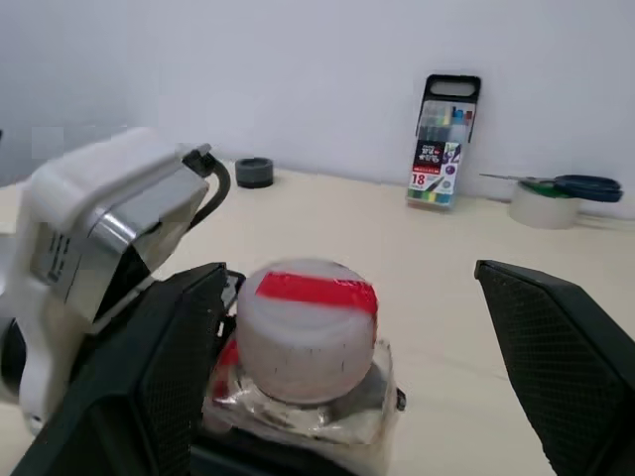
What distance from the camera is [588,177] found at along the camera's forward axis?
1.834 feet

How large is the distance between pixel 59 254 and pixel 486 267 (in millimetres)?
110

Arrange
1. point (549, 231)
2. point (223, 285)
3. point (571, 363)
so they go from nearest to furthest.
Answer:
point (571, 363) → point (223, 285) → point (549, 231)

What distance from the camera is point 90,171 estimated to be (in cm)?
9.9

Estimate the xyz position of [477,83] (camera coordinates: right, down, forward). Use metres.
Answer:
(0.245, -0.230, 0.575)

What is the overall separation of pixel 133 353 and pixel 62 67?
3.348 feet

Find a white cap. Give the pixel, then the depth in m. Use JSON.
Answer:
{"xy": [308, 327], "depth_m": 0.100}

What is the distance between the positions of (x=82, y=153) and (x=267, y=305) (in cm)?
6.4

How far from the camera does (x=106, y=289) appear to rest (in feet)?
0.337

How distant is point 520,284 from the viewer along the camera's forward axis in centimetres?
8.4

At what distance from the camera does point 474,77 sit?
0.575 m

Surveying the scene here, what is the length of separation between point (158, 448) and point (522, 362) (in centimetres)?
7.2

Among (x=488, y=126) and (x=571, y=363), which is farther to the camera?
(x=488, y=126)

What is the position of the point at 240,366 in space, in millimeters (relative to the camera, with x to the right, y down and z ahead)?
(-21, 38, 114)

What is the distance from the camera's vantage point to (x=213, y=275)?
9.2 cm

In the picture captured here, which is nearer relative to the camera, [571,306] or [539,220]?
[571,306]

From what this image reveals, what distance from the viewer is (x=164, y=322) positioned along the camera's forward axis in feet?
0.222

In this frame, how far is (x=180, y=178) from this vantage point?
0.119 m
